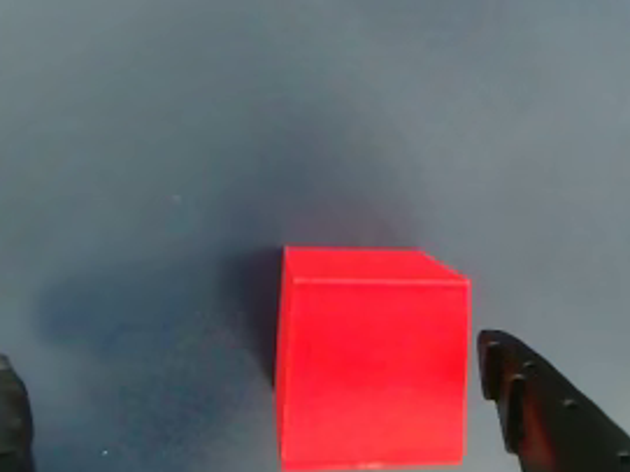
Between the cube @ <368, 359> and point <154, 435>, the nearer to the camera turns out to be the cube @ <368, 359>.
Looking through the camera, point <138, 366> is about 148 mm away.
Along the camera's viewing axis, point <319, 326> is 112 mm out.
The camera is separated from point <240, 110> by 138 mm.
